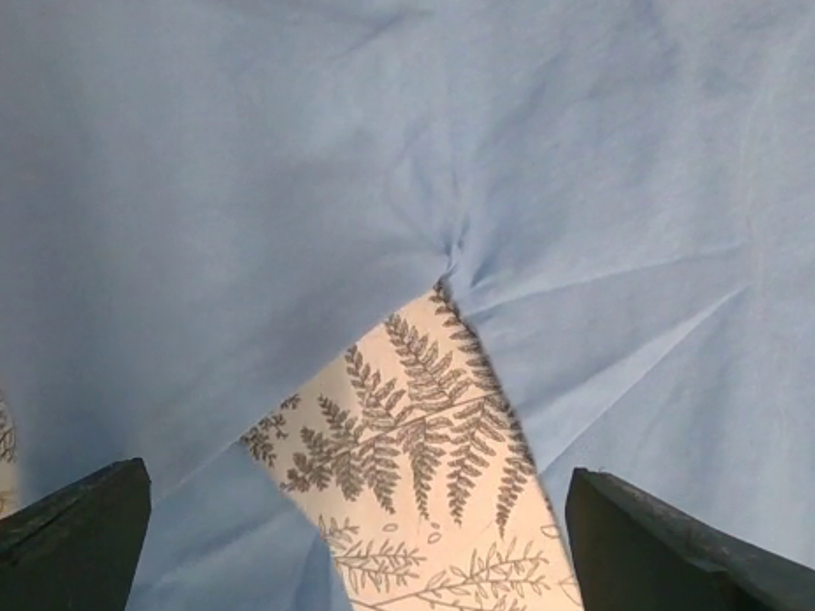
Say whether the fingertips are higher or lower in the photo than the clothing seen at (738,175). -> lower
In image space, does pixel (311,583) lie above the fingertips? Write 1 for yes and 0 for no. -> 0
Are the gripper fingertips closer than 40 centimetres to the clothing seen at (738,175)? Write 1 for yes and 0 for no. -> 1
